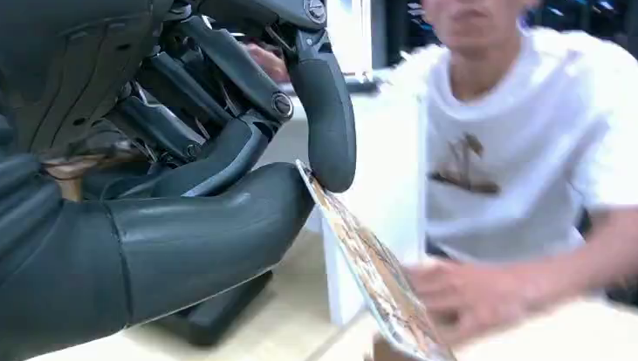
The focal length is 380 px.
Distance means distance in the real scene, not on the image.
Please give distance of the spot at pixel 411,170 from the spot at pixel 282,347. 0.253 m.
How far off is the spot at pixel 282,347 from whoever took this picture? 0.395 m.
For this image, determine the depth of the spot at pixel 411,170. 0.470 m.
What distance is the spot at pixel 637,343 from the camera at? 0.383 m.
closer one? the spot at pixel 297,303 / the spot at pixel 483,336 The spot at pixel 483,336.
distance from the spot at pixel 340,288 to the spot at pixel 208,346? 0.157 m.
